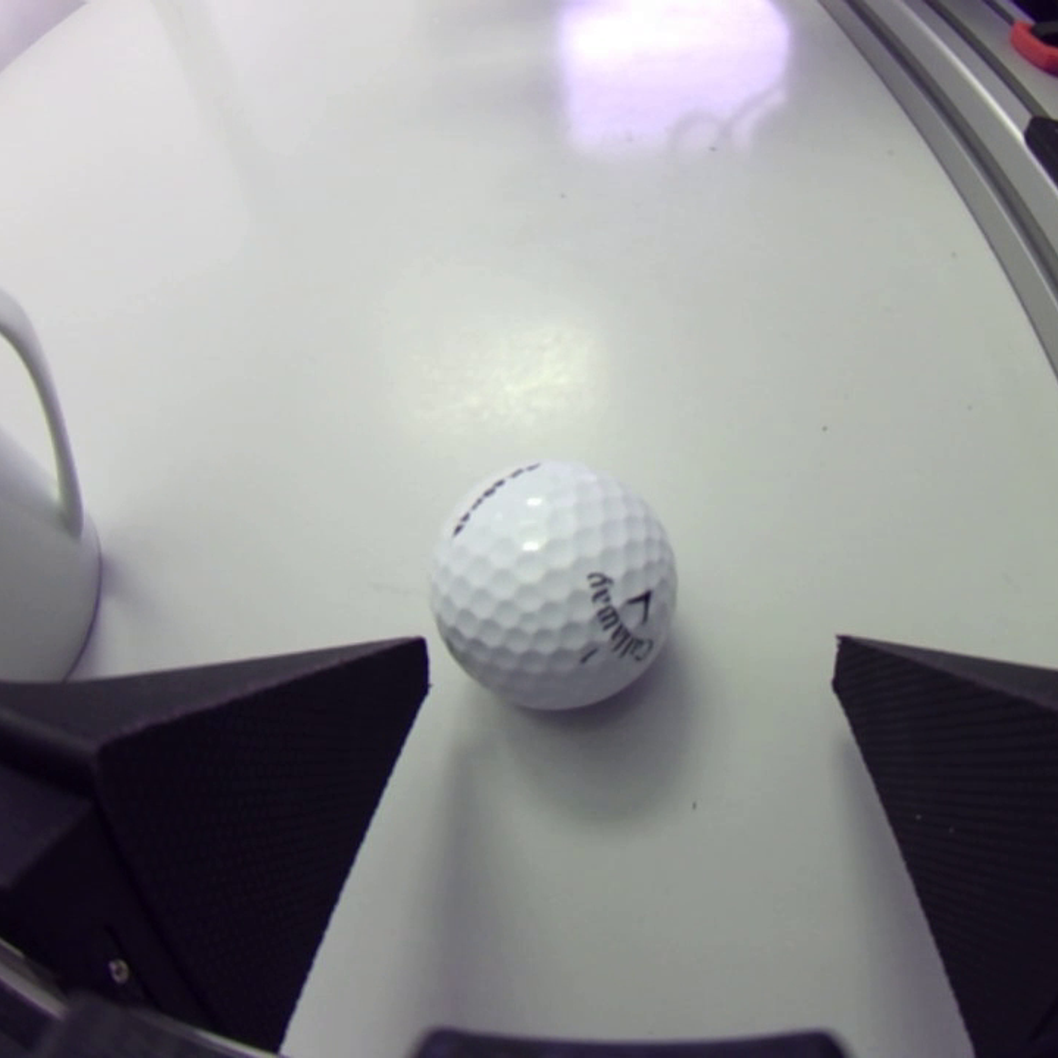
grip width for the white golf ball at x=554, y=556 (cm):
3.8
